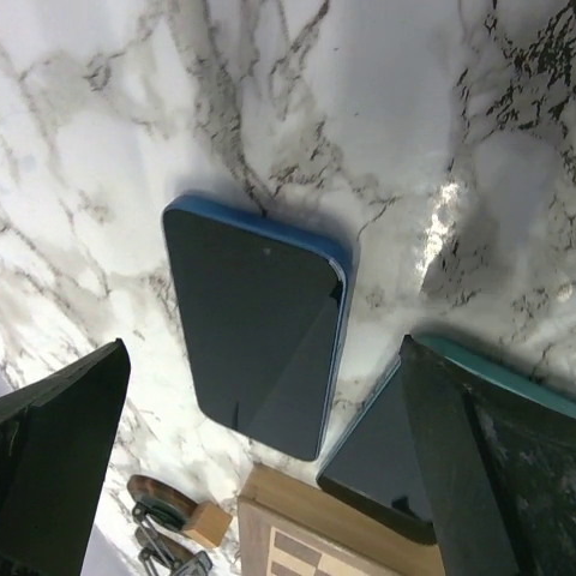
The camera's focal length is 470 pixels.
Query: How far is the phone near x=262, y=285 laterally from where the fingertips are?
Result: left 0.1 cm
Query: Checking: how far is the phone near x=262, y=285 from my camera right now?
Result: 17.0 cm
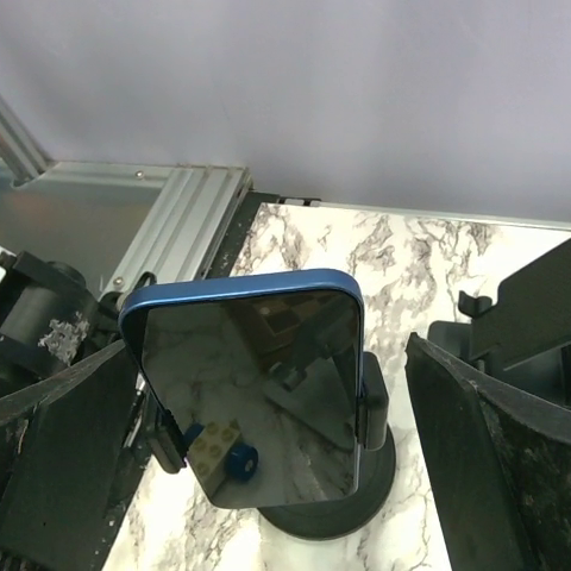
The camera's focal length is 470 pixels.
Query: How far is the blue phone near x=251, y=357 laterally from where the fingertips are?
Result: left 0.6 cm
Query: Checking: how far is the black clamp stand near x=526, y=339 from my camera right now?
Result: 27.7 cm
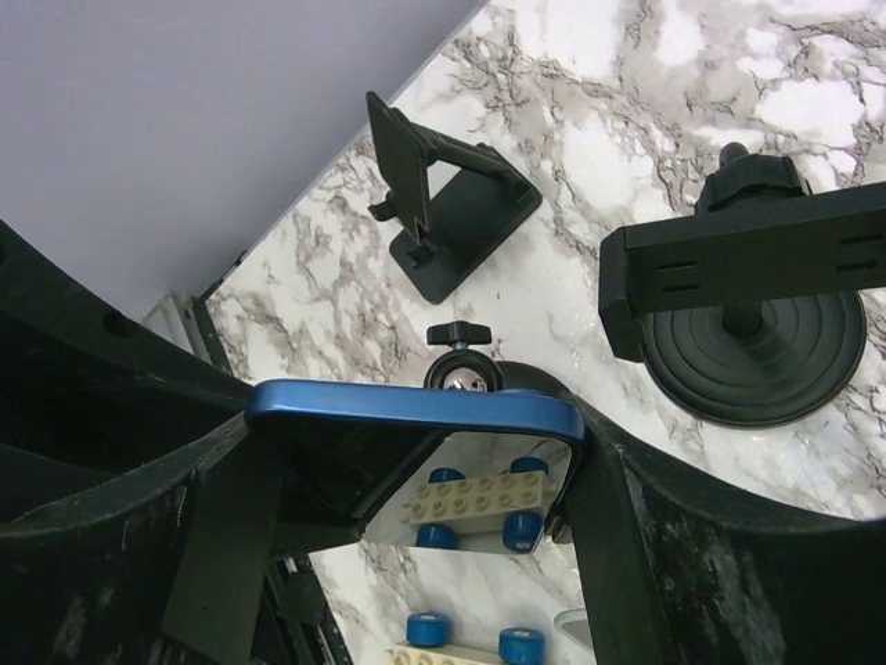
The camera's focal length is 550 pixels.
Query: How far is the black clamp stand near x=453, y=229 laterally from where the fingertips are?
Result: right 1.3 cm
Query: Checking: how far is the black clamp stand near x=453, y=229 from my camera right now?
Result: 41.2 cm
